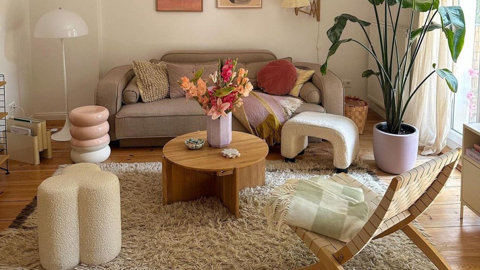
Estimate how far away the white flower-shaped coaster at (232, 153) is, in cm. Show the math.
Edges: (222, 154), (240, 152)
Real size ~ 11.5 cm
Size in pixels = sqrt((240 - 222)**2 + (154 - 152)**2) = 18 px
Focal length ~ 540 px
Depth = focal length * real size / size in pixels = 540 * 11.5 / 18 = 345.0 cm
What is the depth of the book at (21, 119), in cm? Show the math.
Edges: (12, 117), (32, 120)
Real size ~ 15.8 cm
Size in pixels = sqrt((32 - 12)**2 + (120 - 117)**2) = 20 px
Depth = focal length * real size / size in pixels = 540 * 15.8 / 20 = 426.6 cm
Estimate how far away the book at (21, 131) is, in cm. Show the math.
Edges: (9, 128), (32, 132)
Real size ~ 18.0 cm
Size in pixels = sqrt((32 - 9)**2 + (132 - 128)**2) = 23 px
Depth = focal length * real size / size in pixels = 540 * 18.0 / 23 = 422.6 cm
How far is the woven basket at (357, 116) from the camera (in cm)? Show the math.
Edges: (363, 100), (358, 134)
Real size ~ 32.3 cm
Size in pixels = sqrt((363 - 358)**2 + (134 - 100)**2) = 34 px
Depth = focal length * real size / size in pixels = 540 * 32.3 / 34 = 513.0 cm
